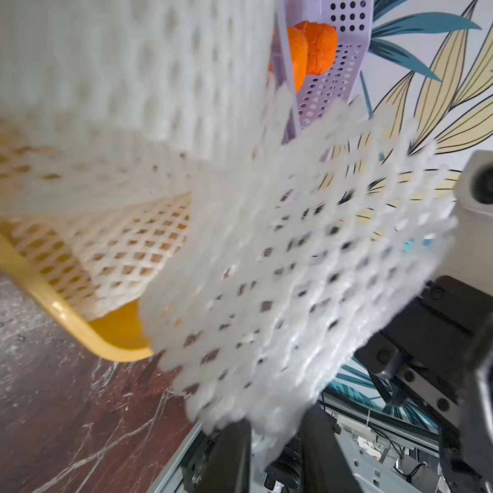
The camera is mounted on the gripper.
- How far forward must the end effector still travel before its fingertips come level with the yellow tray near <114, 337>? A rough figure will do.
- 0.03 meters
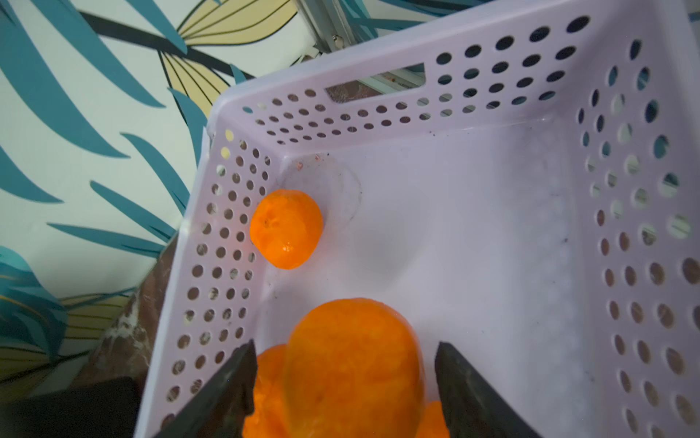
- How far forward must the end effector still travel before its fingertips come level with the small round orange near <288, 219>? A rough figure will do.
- 0.10 meters
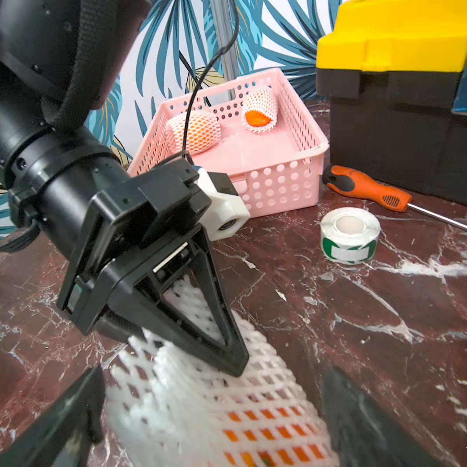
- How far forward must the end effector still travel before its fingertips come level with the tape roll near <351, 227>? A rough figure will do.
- 0.18 meters
